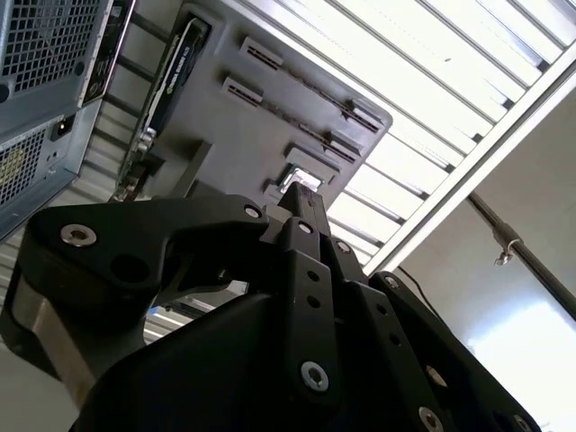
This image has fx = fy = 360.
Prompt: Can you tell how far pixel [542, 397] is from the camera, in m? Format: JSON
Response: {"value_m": 2.063}

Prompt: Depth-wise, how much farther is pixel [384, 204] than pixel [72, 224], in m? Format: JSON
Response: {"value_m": 0.332}

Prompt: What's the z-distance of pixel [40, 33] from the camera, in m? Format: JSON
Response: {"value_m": 0.195}

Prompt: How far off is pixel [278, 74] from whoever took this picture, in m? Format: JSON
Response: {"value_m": 0.322}

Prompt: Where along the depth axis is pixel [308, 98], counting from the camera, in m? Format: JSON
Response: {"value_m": 0.333}

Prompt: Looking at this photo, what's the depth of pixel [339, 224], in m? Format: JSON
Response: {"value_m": 0.418}

